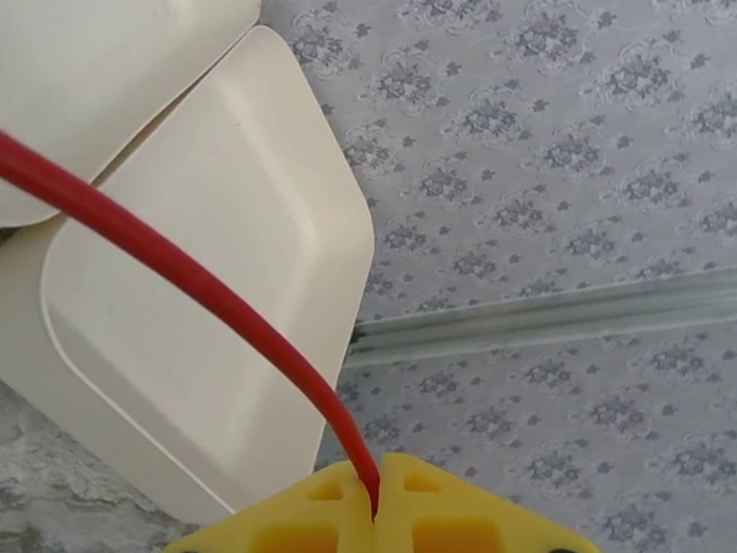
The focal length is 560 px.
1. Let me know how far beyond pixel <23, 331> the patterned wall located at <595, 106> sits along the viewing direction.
24.5 cm behind.
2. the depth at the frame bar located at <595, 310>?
63.7 cm.
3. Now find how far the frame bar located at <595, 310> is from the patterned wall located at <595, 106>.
Roughly 24.1 cm in a straight line.
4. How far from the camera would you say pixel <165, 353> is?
I'd estimate 40.8 cm.
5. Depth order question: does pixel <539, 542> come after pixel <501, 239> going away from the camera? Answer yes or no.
No.
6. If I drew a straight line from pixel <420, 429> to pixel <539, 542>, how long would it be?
roughly 59.3 cm
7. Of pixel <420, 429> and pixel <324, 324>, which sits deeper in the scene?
Pixel <420, 429> is more distant.
